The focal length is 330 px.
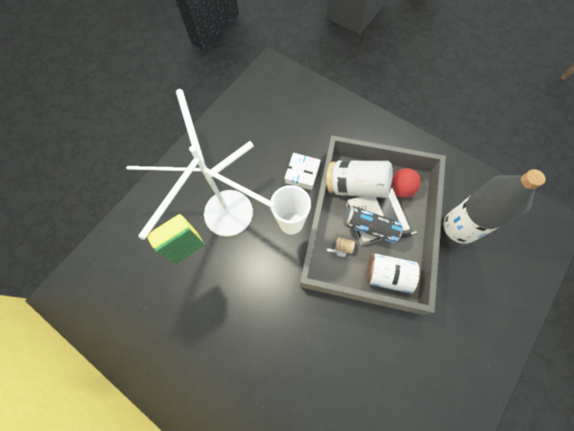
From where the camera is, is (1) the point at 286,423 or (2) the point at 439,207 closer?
(1) the point at 286,423

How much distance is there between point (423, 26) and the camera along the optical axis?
6.449 ft

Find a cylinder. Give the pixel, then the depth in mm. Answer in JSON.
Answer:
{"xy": [344, 245], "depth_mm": 811}

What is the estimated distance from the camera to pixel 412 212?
0.873 metres

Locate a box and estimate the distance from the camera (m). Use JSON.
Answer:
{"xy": [302, 171], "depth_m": 0.892}

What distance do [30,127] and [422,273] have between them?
2.095 m

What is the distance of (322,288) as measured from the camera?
759 mm

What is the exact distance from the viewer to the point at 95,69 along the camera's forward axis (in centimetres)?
191.9

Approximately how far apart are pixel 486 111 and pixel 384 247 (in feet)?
4.503

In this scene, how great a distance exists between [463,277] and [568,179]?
1266 millimetres

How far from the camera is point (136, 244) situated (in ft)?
2.841

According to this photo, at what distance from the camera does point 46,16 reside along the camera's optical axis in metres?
2.081

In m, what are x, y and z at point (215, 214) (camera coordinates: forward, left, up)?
(0.875, 0.191, 0.004)

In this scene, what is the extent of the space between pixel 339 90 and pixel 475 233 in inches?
22.84

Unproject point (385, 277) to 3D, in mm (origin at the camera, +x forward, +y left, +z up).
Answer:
(749, -225, -143)

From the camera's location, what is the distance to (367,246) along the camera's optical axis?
33.24 inches

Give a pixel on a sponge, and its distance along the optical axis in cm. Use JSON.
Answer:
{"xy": [175, 240], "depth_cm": 51.0}

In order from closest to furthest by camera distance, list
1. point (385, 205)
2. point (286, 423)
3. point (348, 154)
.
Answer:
point (286, 423)
point (385, 205)
point (348, 154)

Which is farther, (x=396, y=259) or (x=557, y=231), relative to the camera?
(x=557, y=231)

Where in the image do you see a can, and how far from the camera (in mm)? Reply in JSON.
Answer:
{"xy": [372, 224], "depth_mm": 758}

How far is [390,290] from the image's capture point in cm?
80.5
